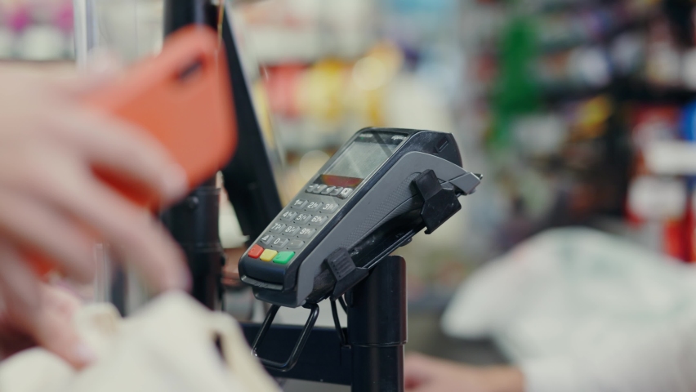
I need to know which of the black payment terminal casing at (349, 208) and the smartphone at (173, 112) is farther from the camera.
the black payment terminal casing
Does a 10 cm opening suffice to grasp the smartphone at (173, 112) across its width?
yes
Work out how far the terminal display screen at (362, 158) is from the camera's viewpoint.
71.5 cm
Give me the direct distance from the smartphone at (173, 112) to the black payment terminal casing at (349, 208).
17.9 cm
